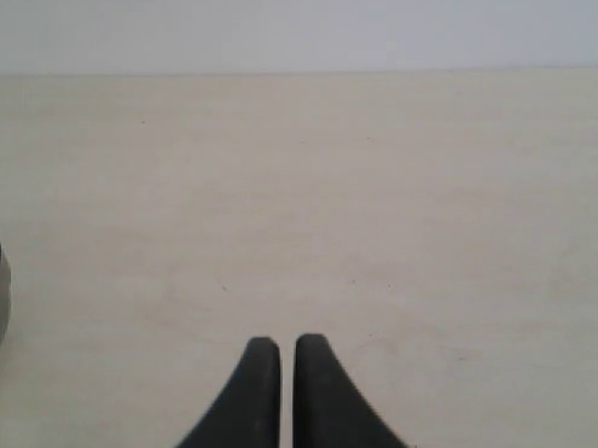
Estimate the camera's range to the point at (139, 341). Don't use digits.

Thirty-six centimetres.

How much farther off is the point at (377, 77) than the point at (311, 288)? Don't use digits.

Twenty-seven centimetres.

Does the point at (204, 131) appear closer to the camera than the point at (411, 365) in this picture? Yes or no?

No.

